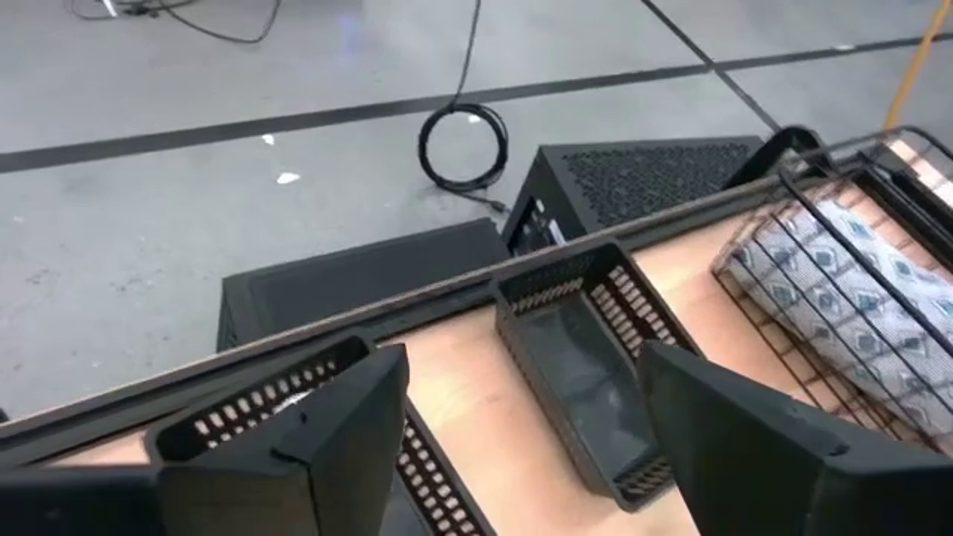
gripper advance needed to reach the dotted pack at (x=834, y=268): 10.1in
required lateral move for the dotted pack at (x=834, y=268): right
